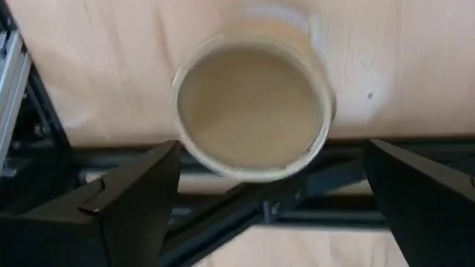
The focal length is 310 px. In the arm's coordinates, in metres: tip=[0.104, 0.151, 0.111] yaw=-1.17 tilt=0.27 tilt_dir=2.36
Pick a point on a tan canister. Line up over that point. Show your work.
Tan canister: pixel (253, 112)
Spot straight below the gripper: (272, 147)
Error right in the image ≈ -0.008 m
Error up in the image ≈ 0.013 m
Image right, in the arm's axes = (cos(yaw), sin(yaw)) = (cos(-1.17), sin(-1.17)) = (0.390, -0.921)
Image up, in the arm's axes = (-sin(yaw), cos(yaw)) = (0.921, 0.390)
Move = error right × image right + error up × image up = -0.008 × (0.390, -0.921) + 0.013 × (0.921, 0.390) = (0.009, 0.012) m
Goal = tip + move = (0.104, 0.151) + (0.009, 0.012) = (0.113, 0.163) m
Length of the move = √(0.009² + 0.012²) = 0.015 m
Already lined up (within 0.02 m)? 0.015 < 0.02, so yes
